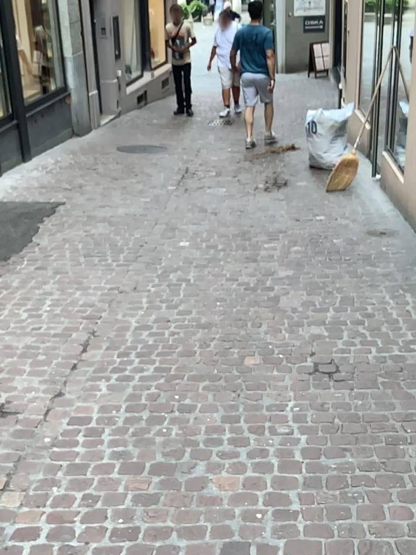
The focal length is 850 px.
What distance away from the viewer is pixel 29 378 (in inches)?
159

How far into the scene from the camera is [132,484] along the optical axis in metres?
3.06

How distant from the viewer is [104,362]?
4.22 metres

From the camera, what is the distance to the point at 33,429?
3520mm

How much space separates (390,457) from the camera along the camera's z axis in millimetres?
3156

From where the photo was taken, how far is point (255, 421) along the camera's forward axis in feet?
11.5

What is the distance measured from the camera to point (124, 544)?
2.69m

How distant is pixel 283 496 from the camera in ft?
9.61
